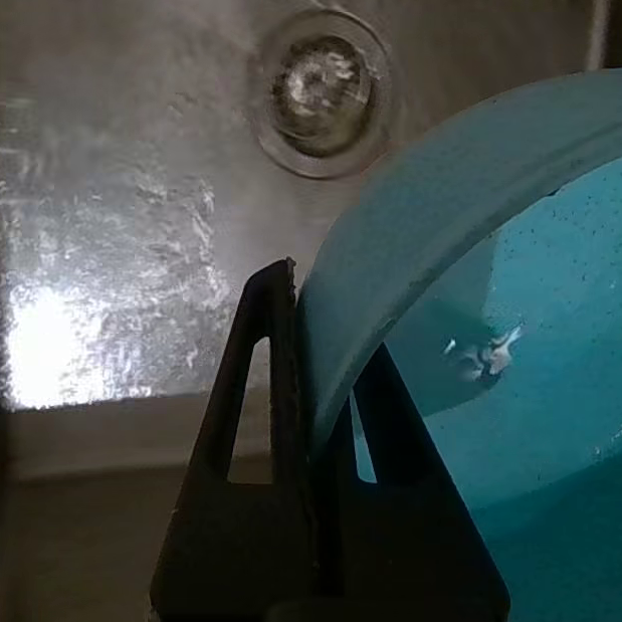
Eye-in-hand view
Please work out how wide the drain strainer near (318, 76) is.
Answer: Roughly 10.7cm
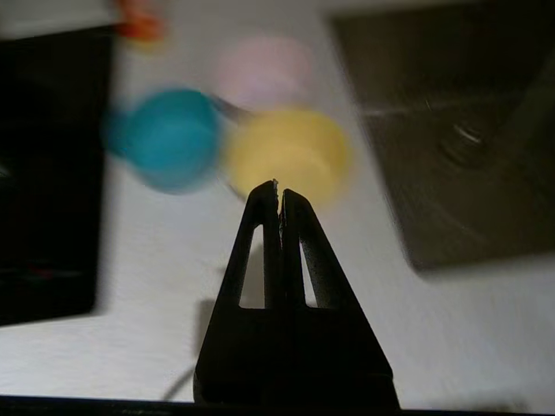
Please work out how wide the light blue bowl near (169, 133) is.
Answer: Roughly 12.2cm
